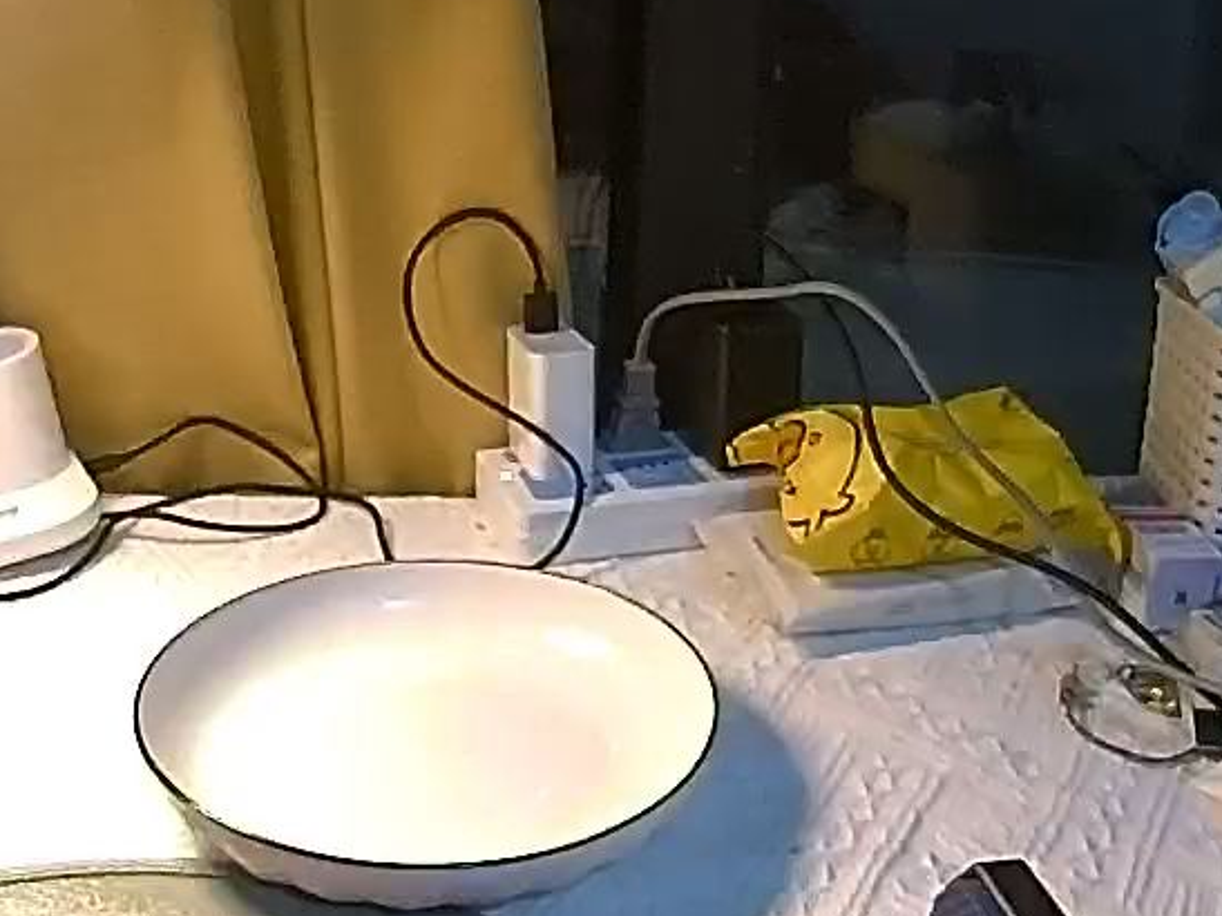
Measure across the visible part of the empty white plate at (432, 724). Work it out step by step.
Physical span ≈ 17.6 cm
Opposite edges: (135, 735), (718, 735)
Span in pixels = 718 − 135 = 583 px
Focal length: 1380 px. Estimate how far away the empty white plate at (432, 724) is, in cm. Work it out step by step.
Depth = focal length × physical span ÷ span in pixels = 1380 × 17.6 ÷ 583 = 41.7 cm
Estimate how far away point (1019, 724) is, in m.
0.44
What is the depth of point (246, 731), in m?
0.44
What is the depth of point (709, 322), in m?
0.57
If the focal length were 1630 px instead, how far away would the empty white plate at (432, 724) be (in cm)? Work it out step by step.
Depth = focal length × physical span ÷ span in pixels = 1630 × 17.6 ÷ 583 = 49.2 cm
